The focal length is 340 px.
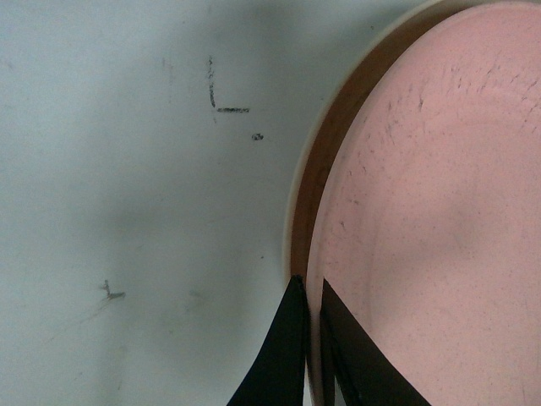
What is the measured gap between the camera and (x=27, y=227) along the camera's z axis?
0.158 metres

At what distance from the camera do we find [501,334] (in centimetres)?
14.8

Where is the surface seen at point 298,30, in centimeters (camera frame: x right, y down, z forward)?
(1.6, -9.7, 18.3)

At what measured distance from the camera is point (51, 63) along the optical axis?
16.5 centimetres

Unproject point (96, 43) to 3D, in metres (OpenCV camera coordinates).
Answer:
(-0.088, -0.083, 0.169)

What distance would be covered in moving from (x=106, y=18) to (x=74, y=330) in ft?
0.508

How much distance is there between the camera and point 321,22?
0.184 metres

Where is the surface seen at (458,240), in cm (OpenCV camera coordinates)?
(7.9, 1.4, 14.0)

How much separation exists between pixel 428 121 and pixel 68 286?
0.176 m

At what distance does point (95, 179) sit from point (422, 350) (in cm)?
16.4

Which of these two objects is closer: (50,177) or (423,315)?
(423,315)

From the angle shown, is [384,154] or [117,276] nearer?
[384,154]

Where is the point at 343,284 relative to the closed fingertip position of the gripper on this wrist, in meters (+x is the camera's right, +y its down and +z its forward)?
(0.017, 0.005, 0.017)

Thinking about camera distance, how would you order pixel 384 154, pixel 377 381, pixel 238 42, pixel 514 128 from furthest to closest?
pixel 238 42 > pixel 514 128 > pixel 384 154 > pixel 377 381

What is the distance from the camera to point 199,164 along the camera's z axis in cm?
17.0

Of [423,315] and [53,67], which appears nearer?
[423,315]

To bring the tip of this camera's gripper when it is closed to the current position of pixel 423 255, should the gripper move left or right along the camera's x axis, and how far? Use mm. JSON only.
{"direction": "right", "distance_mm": 52}

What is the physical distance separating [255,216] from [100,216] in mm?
75

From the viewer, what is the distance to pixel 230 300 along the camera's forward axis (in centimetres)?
16.6

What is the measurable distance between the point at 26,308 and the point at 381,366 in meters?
0.162

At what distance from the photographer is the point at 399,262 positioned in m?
0.129

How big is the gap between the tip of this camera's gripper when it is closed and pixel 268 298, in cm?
7.1

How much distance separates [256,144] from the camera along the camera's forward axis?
0.174 meters

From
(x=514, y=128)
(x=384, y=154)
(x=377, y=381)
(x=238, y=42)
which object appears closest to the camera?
(x=377, y=381)

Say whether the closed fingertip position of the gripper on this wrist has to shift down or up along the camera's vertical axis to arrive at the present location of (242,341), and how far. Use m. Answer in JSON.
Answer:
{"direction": "down", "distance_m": 0.044}

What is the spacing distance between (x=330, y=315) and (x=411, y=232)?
0.067 m

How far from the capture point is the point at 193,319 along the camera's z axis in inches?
6.43
